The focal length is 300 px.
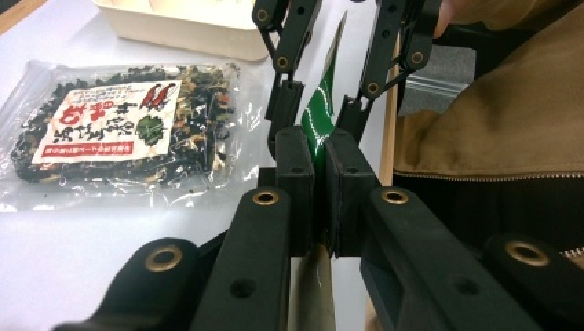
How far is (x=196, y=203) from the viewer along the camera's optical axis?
0.260 m

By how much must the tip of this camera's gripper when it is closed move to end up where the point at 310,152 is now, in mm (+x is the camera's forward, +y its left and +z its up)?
(1, -2, 0)

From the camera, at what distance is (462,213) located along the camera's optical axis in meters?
0.271

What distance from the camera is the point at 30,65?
1.143ft

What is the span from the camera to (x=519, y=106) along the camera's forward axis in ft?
0.865

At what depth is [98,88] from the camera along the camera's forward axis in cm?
31.5

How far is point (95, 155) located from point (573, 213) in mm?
379

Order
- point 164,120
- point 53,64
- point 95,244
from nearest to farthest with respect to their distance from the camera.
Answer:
point 95,244
point 164,120
point 53,64

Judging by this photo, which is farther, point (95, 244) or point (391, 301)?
point (95, 244)

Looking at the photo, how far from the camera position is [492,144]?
0.270m

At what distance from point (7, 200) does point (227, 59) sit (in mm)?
253

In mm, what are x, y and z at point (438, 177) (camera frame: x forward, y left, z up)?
(293, -144, -11)

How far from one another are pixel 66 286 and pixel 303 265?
22.3 centimetres

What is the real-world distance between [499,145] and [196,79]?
0.303 metres

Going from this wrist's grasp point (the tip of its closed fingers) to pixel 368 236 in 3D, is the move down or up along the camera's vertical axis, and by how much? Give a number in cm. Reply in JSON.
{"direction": "down", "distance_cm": 2.4}

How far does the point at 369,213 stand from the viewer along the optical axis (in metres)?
0.078

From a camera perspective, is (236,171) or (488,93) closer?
(236,171)

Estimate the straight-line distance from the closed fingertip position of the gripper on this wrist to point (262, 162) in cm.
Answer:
18.3

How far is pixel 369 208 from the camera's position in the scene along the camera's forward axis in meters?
0.078

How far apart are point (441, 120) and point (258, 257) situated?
334 mm

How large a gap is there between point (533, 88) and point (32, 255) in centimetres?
44.1

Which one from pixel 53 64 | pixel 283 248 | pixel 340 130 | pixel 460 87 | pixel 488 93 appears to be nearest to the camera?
pixel 283 248

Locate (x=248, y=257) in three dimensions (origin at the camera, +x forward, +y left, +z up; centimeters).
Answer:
(6.1, 0.9, -1.9)

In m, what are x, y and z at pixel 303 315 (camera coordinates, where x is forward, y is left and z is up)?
(0.092, -0.004, -0.046)

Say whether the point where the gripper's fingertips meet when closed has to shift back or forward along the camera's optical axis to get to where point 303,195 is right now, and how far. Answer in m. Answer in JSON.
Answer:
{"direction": "back", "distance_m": 0.019}

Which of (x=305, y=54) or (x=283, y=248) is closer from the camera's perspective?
(x=283, y=248)

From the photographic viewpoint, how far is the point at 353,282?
9.18 inches
